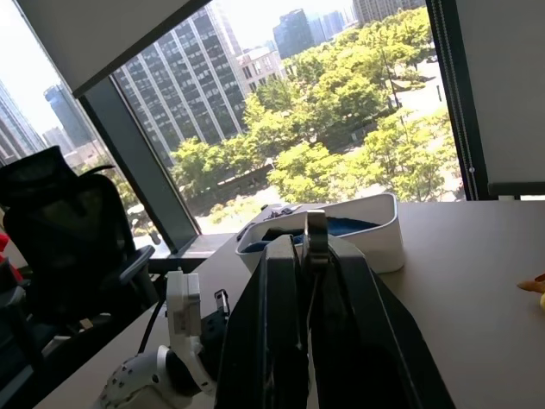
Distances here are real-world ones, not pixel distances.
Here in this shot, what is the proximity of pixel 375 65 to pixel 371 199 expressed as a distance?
574 mm

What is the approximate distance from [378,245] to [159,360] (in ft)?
1.049

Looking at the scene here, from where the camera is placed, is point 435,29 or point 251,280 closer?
point 251,280

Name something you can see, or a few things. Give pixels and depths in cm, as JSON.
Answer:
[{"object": "spoon handle", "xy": [316, 229], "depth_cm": 8.3}]

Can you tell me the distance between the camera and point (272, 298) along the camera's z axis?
68 millimetres

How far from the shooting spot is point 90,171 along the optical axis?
1.163 m

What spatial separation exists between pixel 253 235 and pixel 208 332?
31.7 centimetres

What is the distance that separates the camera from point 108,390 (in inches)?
12.47

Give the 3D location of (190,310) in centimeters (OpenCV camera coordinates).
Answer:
(-7.2, 9.3, 29.7)

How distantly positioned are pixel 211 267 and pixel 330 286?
712 mm

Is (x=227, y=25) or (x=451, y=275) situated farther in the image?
(x=227, y=25)

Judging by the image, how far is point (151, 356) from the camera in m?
0.320

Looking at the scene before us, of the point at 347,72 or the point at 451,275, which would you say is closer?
the point at 451,275

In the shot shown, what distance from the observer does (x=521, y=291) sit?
0.394 meters

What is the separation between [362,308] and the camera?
66 millimetres

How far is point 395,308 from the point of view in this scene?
2.67 inches

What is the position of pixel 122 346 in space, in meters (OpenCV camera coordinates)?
(-0.284, 0.269, 0.637)

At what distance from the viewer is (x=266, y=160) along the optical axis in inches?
55.37
